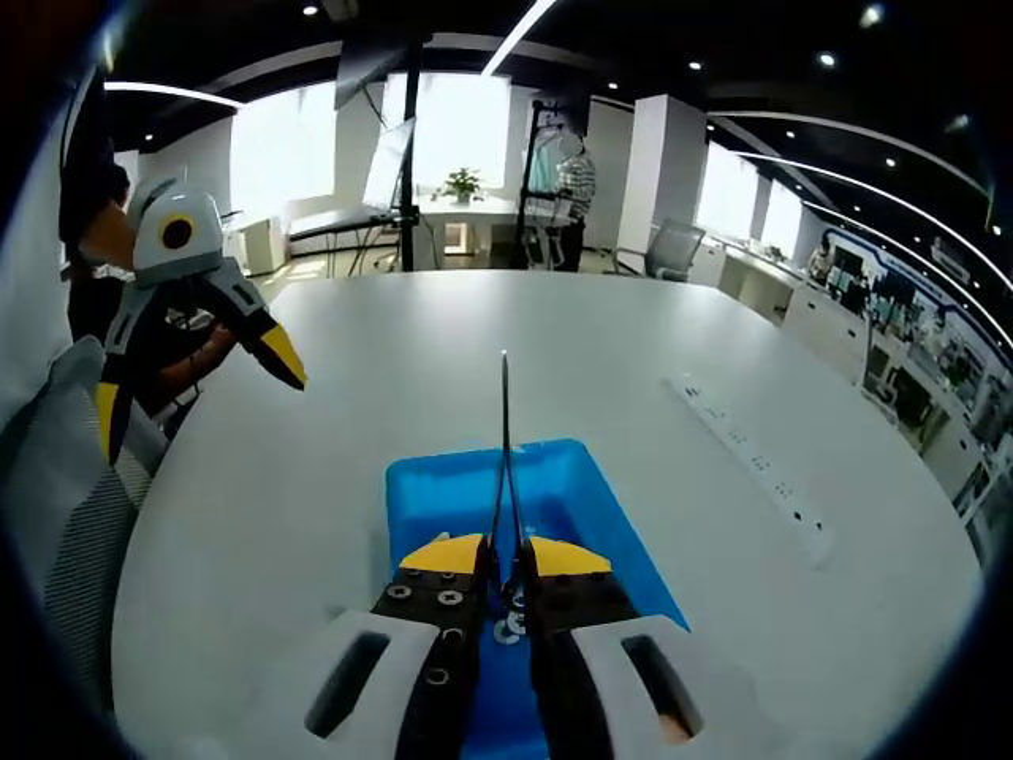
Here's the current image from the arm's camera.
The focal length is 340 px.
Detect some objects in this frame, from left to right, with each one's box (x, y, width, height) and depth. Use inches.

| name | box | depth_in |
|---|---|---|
| white cabinet | [242, 217, 44, 59] | 111.7 |
| blue plastic tray | [386, 440, 303, 320] | 8.6 |
| white desk | [413, 196, 157, 75] | 90.6 |
| green potted plant | [442, 168, 38, 36] | 104.1 |
| gray office chair | [613, 220, 91, 62] | 83.9 |
| white cabinet | [689, 245, 38, 42] | 96.5 |
| white desk | [689, 241, 118, 82] | 90.0 |

